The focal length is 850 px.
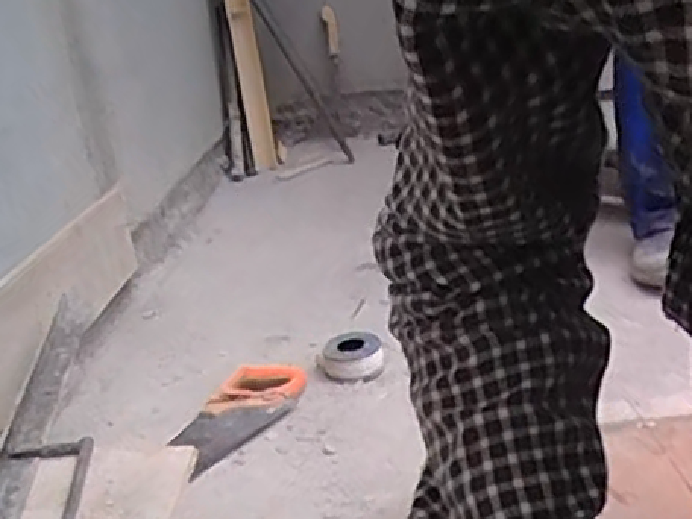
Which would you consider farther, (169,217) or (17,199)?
(169,217)

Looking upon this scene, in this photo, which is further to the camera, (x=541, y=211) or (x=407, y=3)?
(x=541, y=211)

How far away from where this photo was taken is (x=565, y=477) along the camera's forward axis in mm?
355

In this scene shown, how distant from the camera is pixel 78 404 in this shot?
112.5 centimetres

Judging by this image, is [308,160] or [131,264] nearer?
[131,264]

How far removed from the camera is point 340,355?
48.20 inches

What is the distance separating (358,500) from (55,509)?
34.9cm

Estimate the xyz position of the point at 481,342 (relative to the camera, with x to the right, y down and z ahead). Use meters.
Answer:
(0.059, 0.036, 0.374)

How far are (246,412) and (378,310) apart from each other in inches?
15.85

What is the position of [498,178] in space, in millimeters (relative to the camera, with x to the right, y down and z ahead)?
(57, -30, 321)

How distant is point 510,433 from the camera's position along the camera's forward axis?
360mm

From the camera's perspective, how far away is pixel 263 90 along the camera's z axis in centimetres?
275.8

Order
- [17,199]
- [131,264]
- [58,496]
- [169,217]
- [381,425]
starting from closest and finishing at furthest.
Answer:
[58,496] → [381,425] → [17,199] → [131,264] → [169,217]

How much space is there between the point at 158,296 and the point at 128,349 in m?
0.151

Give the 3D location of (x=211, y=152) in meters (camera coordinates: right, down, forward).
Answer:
(-0.385, -0.306, 2.434)

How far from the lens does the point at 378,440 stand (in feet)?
3.453

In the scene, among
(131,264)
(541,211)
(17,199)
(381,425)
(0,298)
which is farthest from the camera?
(131,264)

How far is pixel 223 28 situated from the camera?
2684 millimetres

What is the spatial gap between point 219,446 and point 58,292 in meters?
0.282

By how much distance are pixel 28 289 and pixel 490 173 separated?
822 millimetres

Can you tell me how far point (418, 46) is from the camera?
0.881 ft

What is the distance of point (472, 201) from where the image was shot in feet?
1.075

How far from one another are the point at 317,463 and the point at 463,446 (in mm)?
691
